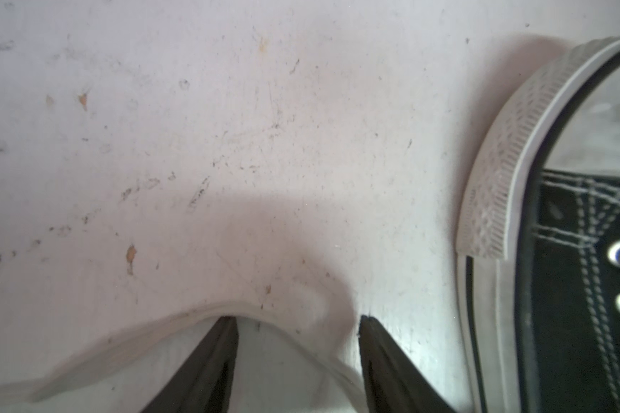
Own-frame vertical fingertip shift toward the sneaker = up
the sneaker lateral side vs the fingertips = right
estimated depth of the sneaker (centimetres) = 8
